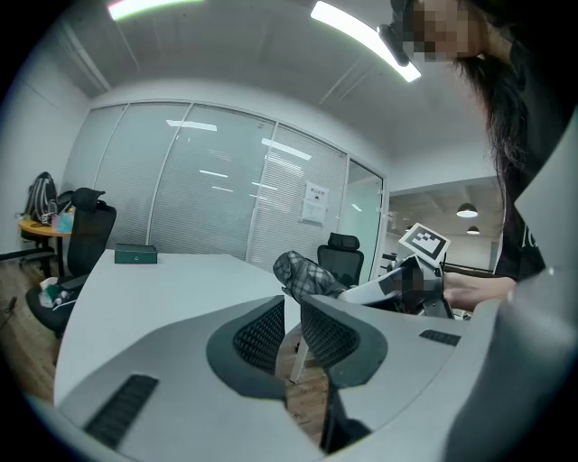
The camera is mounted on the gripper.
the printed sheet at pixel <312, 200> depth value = 5.2 feet
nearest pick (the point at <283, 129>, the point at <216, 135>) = The point at <216, 135>
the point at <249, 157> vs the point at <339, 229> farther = The point at <339, 229>
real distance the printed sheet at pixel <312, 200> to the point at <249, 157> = 2.8 feet
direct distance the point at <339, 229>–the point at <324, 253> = 1.9 feet
